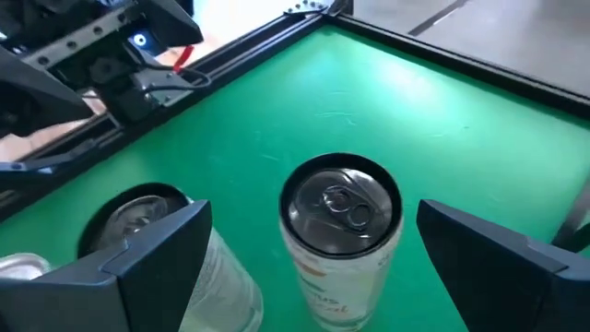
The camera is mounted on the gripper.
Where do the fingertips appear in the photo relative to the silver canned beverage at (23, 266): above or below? above
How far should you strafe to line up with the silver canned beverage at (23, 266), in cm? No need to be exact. 15 cm left
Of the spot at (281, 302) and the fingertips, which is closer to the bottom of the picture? the spot at (281, 302)
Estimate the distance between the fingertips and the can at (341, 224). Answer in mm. 17 mm
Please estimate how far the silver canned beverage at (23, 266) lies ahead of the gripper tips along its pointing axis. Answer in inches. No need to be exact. 1 in
